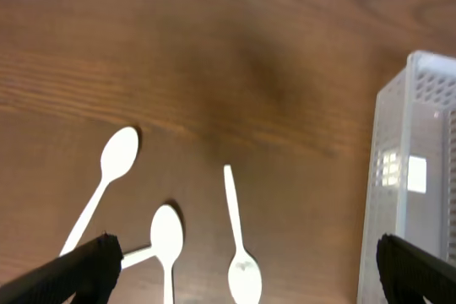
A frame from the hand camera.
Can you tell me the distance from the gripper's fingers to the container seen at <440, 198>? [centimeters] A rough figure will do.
37 centimeters
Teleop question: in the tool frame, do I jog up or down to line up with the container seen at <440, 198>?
down
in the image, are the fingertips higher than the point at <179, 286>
yes
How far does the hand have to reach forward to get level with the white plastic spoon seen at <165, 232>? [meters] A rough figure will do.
0.17 meters
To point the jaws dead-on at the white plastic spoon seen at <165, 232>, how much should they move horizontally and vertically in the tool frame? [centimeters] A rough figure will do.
9 centimeters left, then 15 centimeters down
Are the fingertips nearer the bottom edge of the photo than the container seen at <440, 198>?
yes
